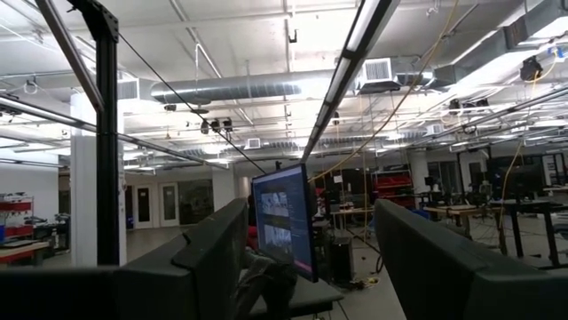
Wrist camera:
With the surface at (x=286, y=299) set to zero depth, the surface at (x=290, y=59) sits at two hundred ninety-four centimetres.
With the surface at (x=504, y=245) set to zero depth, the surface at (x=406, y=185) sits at one hundred four centimetres.
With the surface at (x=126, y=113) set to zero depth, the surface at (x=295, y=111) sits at one hundred centimetres.
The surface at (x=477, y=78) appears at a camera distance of three hundred ninety-three centimetres.
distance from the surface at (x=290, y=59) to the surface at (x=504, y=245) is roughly four hundred twenty-four centimetres
